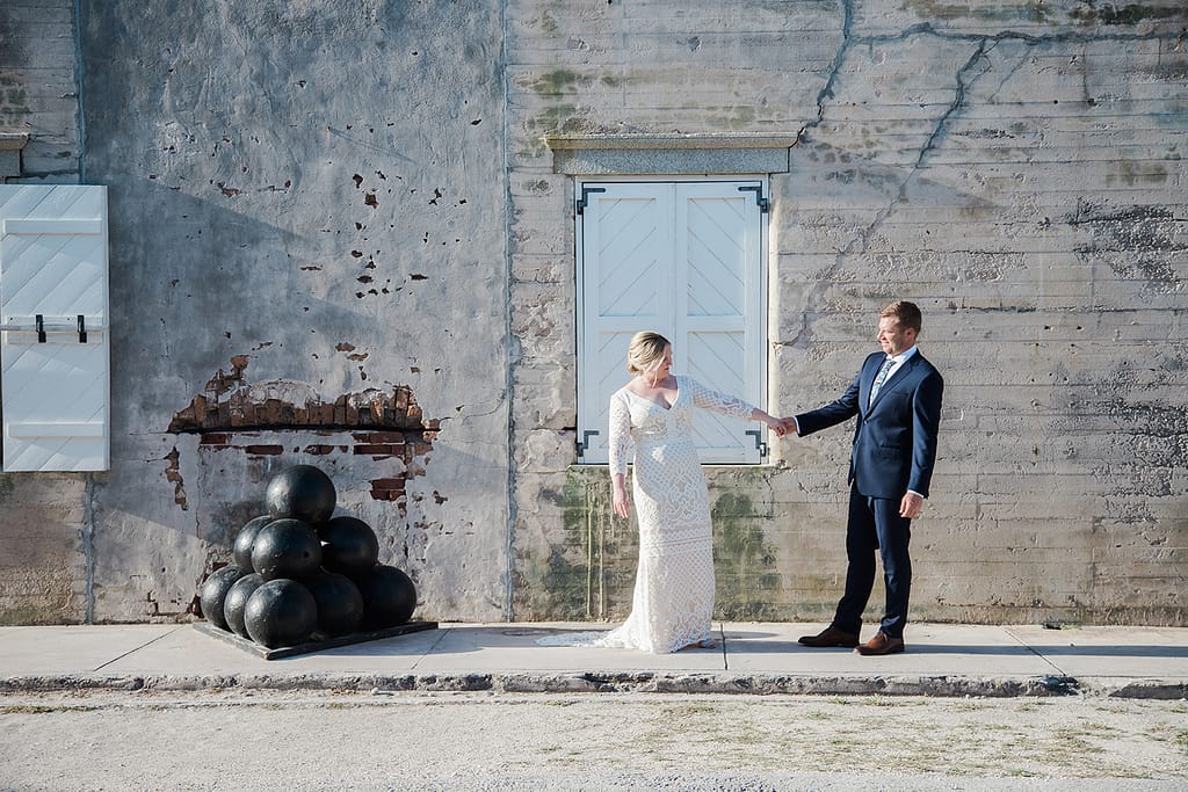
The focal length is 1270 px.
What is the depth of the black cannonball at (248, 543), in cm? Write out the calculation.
Edge pixels: (265, 515), (243, 574)
Physical size ≈ 37.0 cm
Size in the image = √((265 - 243)² + (574 - 515)²) = 63 px
Distance from the camera = focal length · physical size / size in the image = 1270 · 37.0 / 63 = 745.9 cm
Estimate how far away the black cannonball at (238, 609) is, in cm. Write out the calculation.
Edge pixels: (252, 573), (235, 634)
Physical size ≈ 36.1 cm
Size in the image = √((252 - 235)² + (634 - 573)²) = 63 px
Distance from the camera = focal length · physical size / size in the image = 1270 · 36.1 / 63 = 727.7 cm
